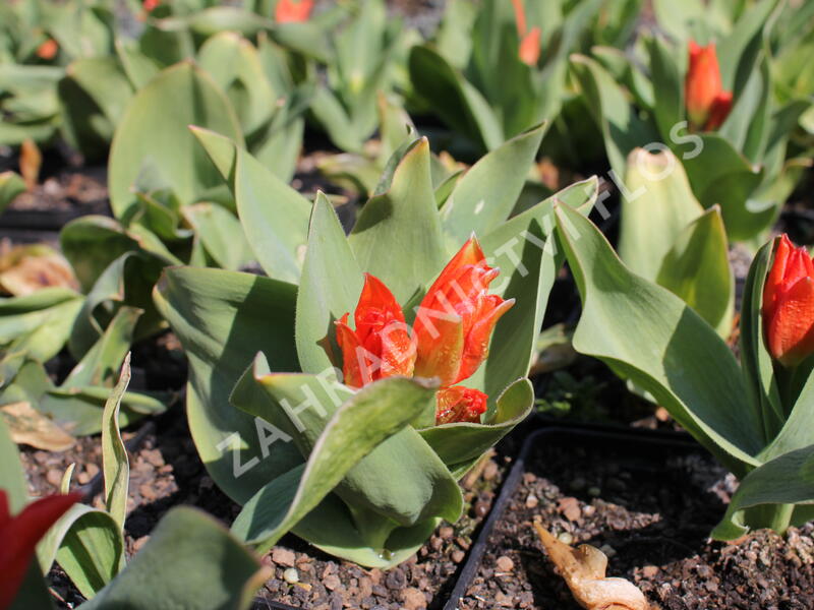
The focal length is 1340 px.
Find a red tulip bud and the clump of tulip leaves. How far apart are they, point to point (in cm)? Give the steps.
Red tulip bud: at (458, 317), depth ~ 34.1 cm
Clump of tulip leaves: at (295, 338), depth ~ 36.4 cm
Gap in the image plane ~ 4.5 cm
Depth gap = 36.4 - 34.1 = 2.3 cm
Straight-line distance = sqrt(gap in the image plane**2 + depth gap**2) = sqrt(4.5**2 + 2.3**2) = 5.1 cm
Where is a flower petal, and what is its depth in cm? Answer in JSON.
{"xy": [796, 322], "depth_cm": 38.0}
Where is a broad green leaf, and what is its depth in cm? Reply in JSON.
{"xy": [658, 346], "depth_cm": 40.9}
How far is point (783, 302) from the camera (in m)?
0.38
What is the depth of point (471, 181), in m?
0.42
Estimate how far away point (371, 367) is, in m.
0.35
